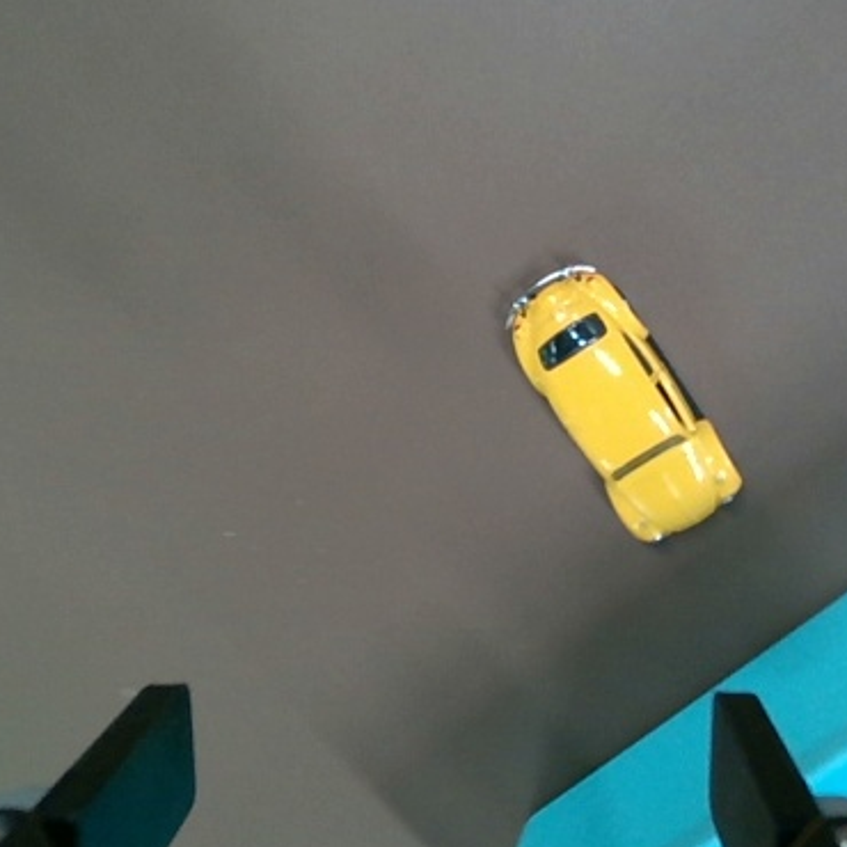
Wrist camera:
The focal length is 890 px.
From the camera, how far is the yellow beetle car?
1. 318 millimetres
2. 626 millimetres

1

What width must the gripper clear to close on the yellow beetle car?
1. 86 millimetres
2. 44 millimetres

2

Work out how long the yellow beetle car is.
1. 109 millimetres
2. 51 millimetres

1

